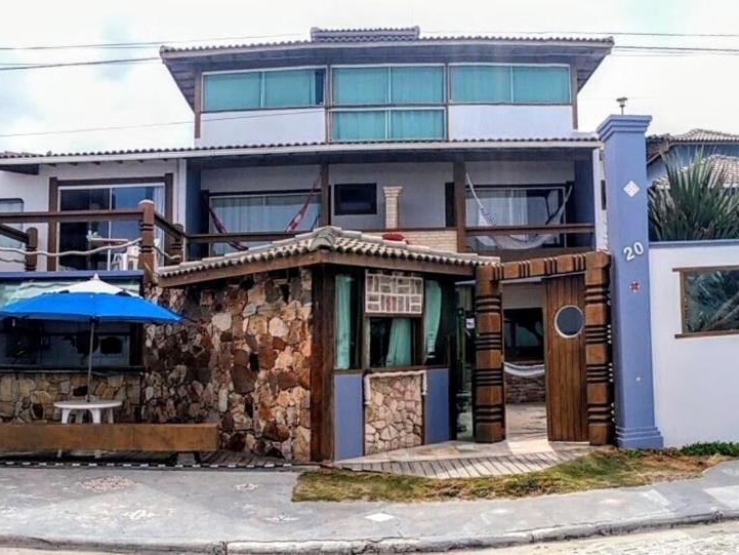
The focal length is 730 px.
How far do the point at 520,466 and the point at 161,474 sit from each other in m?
4.61

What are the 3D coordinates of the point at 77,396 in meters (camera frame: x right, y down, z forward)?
(-5.10, 2.07, 12.69)

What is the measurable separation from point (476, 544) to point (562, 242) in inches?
482

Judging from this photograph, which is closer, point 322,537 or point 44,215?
point 322,537

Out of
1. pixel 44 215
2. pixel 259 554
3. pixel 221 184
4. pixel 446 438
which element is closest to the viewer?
pixel 259 554

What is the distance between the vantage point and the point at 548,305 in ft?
36.9

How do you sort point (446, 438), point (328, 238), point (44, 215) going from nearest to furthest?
point (328, 238) → point (446, 438) → point (44, 215)

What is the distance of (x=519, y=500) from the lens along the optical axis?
788cm

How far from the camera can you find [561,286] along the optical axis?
1112 cm

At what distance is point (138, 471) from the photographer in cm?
946

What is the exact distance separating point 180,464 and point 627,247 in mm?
6878

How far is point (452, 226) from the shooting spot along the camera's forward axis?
1734 centimetres

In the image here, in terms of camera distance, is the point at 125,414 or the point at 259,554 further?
the point at 125,414

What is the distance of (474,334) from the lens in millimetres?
12230

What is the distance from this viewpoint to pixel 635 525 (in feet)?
22.7

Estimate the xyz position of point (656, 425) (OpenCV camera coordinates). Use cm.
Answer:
(402, 207, 1024)

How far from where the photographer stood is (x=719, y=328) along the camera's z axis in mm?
10430

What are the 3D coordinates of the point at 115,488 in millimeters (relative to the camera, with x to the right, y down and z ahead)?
(-2972, 2468, 8513)

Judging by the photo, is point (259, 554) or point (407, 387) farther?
point (407, 387)

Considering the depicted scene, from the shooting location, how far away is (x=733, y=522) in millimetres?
7097

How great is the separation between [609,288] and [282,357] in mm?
4793

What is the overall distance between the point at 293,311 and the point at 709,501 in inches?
219

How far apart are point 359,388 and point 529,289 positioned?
30.4 feet
